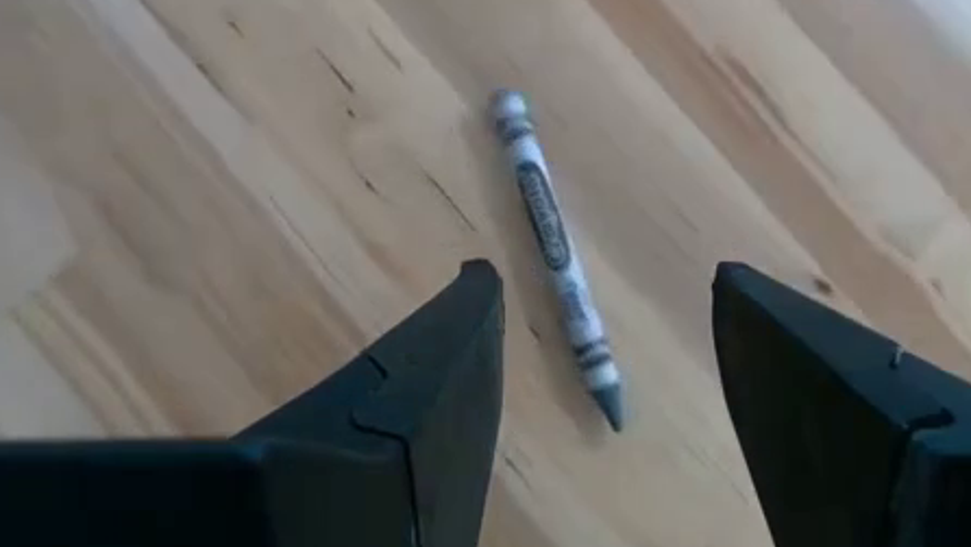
Q1. What lateral offset do the fingertips have to make up to be aligned with the grey crayon at (556, 251) (centimetres)? Positive means right.
A1. -1

Q2. Would a 20 centimeters advance of the TCP along its approach vector fall short of the grey crayon at (556, 251)? (Y/N)
A2. N

